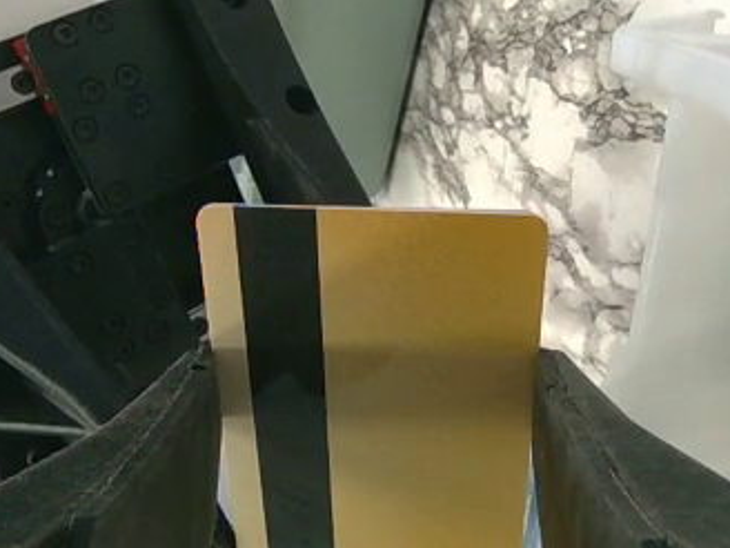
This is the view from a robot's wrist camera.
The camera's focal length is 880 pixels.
Find the distance between the surface at (x=183, y=455) and the camera.
0.100 m.
Estimate how far from the lens the surface at (x=303, y=41) is.
0.537 m.
Nearer to camera: the surface at (x=410, y=297), or the surface at (x=728, y=406)?
The surface at (x=410, y=297) is nearer the lens.
The surface at (x=417, y=85) closer than the surface at (x=185, y=544)? Answer yes or no.
no
depth of the surface at (x=45, y=435)
Depth: 0.218 m.
